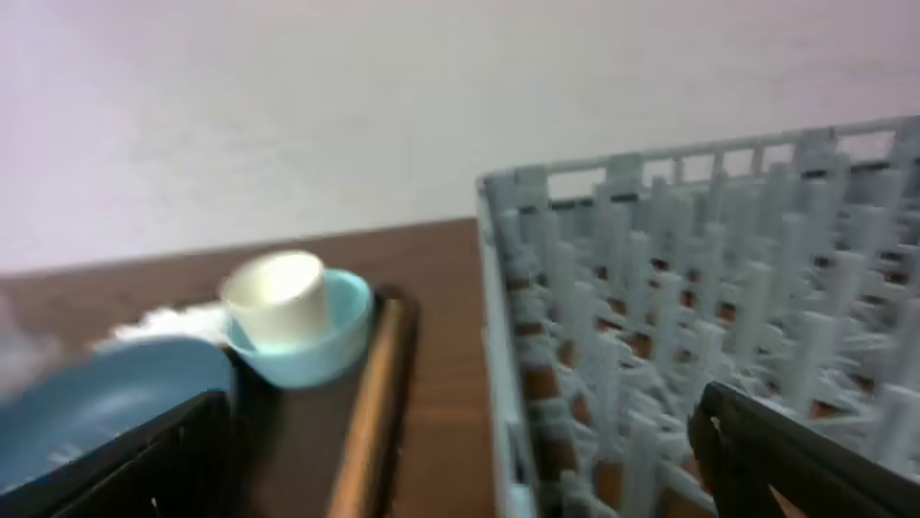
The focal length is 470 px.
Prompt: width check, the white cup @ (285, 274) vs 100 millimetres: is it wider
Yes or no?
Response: no

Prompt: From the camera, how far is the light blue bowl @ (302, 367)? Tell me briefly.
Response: Along the camera's viewing axis, the light blue bowl @ (302, 367) is 35.2 centimetres out.

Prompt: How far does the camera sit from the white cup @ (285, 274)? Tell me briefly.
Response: The white cup @ (285, 274) is at a depth of 37.6 centimetres.

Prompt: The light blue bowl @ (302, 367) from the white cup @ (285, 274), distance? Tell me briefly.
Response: The distance from the light blue bowl @ (302, 367) to the white cup @ (285, 274) is 7.7 centimetres.

